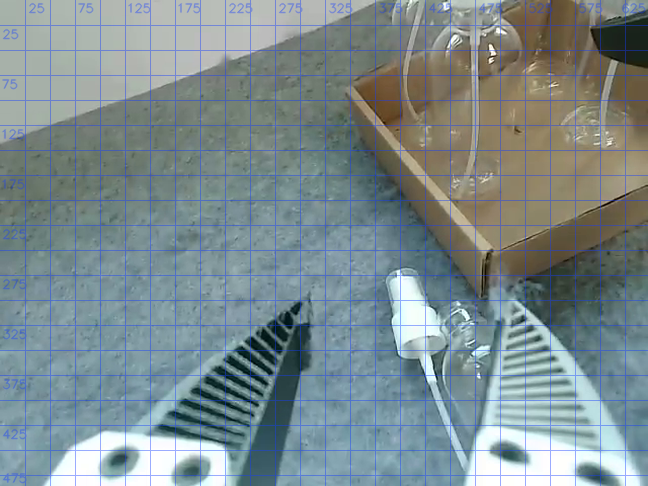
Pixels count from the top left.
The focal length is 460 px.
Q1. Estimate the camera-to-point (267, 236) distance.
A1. around 11.4 inches

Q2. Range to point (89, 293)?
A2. around 11.8 inches

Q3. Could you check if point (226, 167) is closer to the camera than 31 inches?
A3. yes

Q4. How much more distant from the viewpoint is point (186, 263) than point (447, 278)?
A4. around 2.1 inches

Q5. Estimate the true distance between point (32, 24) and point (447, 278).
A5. around 15.1 inches

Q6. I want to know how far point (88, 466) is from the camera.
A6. around 2.9 inches

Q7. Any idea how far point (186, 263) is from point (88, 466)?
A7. around 9.0 inches

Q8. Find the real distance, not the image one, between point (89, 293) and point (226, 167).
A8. around 5.0 inches

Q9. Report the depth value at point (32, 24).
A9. around 14.7 inches

